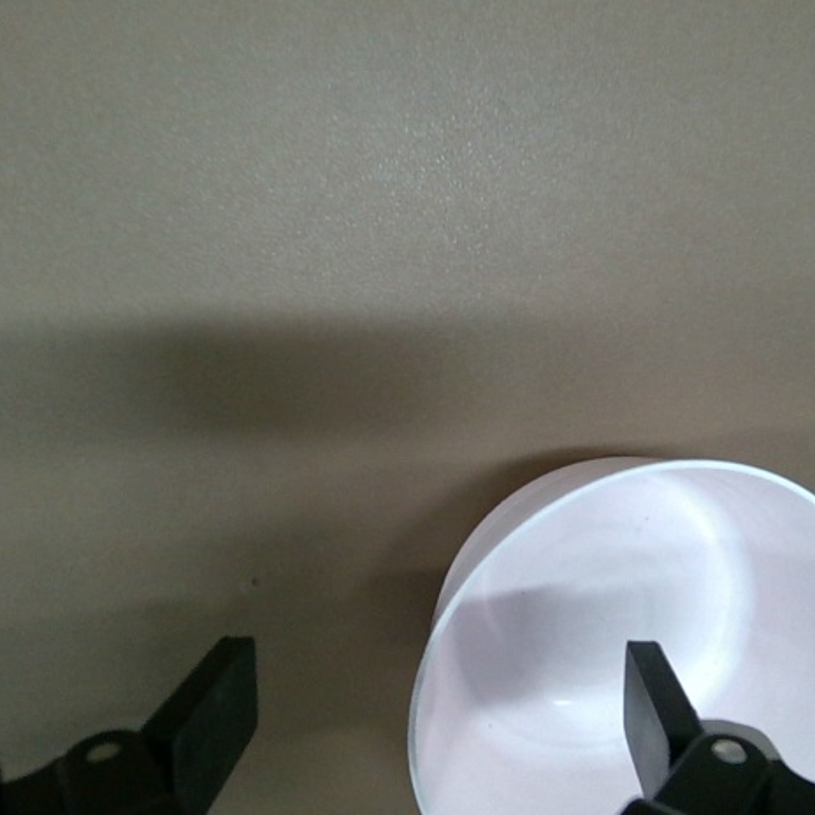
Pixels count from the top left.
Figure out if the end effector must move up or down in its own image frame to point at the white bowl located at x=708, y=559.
up
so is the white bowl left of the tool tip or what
No.
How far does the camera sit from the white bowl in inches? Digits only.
7.8
